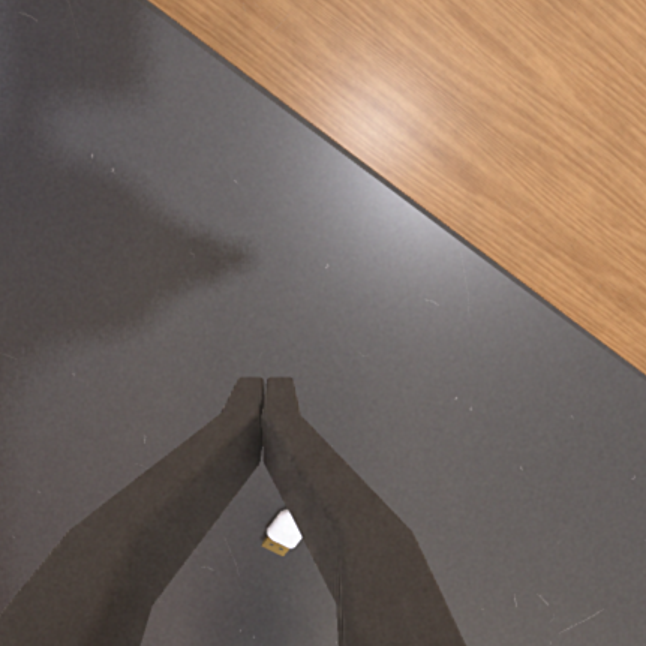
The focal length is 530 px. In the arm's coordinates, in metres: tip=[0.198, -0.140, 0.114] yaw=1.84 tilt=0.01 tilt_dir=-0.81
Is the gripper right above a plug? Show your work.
Plug: pixel (282, 534)
Going straight down, the gripper lands at: (287, 265)
Gap right in the picture ~ -0.005 m
Gap up in the picture ~ -0.148 m
Picture right, in the arm's axes = (cos(yaw), sin(yaw)) = (cos(1.84), sin(1.84)) = (-0.266, 0.964)
Picture up, in the arm's axes = (-sin(yaw), cos(yaw)) = (-0.964, -0.266)
Move = gap right * picture right + gap up * picture up = -0.005 * (-0.266, 0.964) + (-0.148) * (-0.964, -0.266) = (0.144, 0.035) m
Target = tip + move = (0.198, -0.140) + (0.144, 0.035) = (0.342, -0.105) m
Length of the move = sqrt(0.144**2 + 0.035**2) = 0.148 m
Lined up (within 0.02 m)? 0.148 >= 0.02, so no
